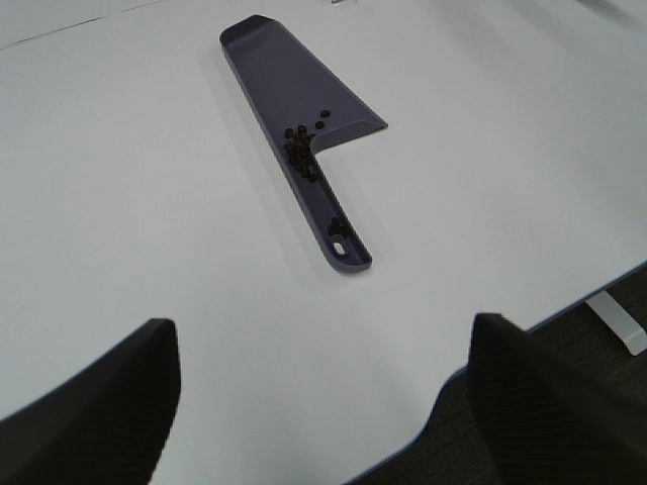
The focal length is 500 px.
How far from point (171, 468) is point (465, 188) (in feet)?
1.04

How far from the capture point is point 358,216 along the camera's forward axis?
432 millimetres

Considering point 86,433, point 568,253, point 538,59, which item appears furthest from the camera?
point 538,59

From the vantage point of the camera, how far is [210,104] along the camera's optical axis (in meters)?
0.51

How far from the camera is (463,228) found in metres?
0.42

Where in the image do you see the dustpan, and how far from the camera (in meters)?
(288, 82), 0.529 meters

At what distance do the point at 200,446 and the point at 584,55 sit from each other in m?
0.53

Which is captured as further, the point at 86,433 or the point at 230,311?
the point at 230,311

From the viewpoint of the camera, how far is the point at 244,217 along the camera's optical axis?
43.4 centimetres

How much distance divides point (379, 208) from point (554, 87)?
9.30 inches

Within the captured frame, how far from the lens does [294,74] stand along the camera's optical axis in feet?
1.76

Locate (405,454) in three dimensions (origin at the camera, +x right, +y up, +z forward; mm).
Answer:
(54, -151, 325)

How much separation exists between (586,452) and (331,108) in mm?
461

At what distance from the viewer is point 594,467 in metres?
0.07

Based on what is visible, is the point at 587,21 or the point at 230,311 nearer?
the point at 230,311

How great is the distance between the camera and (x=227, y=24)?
22.77 inches

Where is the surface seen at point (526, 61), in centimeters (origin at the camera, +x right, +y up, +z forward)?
(21.7, 16.9, 53.4)

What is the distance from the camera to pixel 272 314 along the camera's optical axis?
14.93 inches
